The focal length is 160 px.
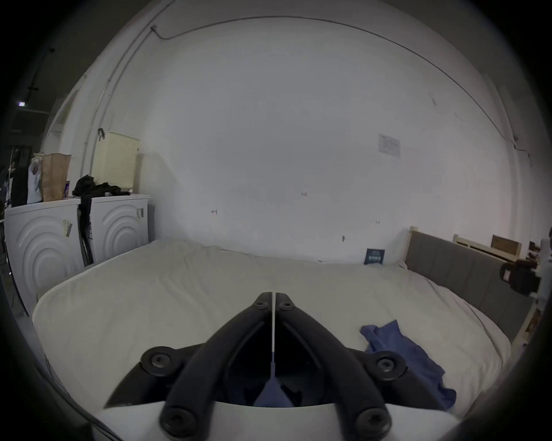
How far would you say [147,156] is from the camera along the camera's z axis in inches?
45.50

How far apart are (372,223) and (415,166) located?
0.672 metres

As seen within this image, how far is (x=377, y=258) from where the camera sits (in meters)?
1.134

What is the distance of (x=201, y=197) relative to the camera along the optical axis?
1.164 metres

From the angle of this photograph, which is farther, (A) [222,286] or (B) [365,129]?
(B) [365,129]

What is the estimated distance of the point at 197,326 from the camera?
0.386 metres

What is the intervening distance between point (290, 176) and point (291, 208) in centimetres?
22.4

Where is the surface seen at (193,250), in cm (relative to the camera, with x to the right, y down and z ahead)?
(-53.9, 18.8, 97.4)

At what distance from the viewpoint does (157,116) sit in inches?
43.12

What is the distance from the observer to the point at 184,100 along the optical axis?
3.480 ft

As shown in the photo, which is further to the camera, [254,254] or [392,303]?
[254,254]

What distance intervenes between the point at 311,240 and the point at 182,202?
1.044 meters

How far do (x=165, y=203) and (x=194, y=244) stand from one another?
49.3 centimetres

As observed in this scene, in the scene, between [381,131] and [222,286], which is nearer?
[222,286]

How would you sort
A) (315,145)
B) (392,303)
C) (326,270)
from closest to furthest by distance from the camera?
(392,303), (326,270), (315,145)

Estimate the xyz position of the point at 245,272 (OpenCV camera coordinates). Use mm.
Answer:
(-155, 262, 799)

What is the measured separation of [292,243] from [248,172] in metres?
0.596

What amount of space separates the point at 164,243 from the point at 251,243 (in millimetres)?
636

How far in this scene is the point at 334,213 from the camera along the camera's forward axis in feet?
3.660

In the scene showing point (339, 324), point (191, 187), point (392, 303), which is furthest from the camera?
point (191, 187)

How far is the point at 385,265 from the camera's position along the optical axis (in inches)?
41.20

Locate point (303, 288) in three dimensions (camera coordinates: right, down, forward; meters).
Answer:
(0.124, 0.310, 0.711)

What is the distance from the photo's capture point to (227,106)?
3.456 feet
